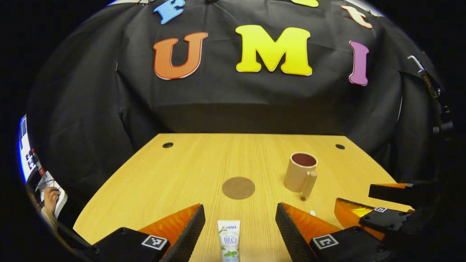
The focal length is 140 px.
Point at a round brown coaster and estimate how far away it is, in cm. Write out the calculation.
Position in the image: (238, 187)
Endpoints: (221, 187), (255, 187)
Span in the image = 255 − 221 = 34 px
Actual span ≈ 8.6 cm
Distance = focal length × actual span / span in the image = 140 × 8.6 / 34 = 35.4 cm
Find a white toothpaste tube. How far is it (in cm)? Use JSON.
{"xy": [230, 248], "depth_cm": 19.0}
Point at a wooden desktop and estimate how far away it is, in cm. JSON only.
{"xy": [207, 163], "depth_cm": 45.8}
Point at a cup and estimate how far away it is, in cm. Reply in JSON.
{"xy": [301, 173], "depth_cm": 31.0}
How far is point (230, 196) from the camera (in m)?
0.33
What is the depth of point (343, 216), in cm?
12.4
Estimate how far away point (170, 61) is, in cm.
53.5
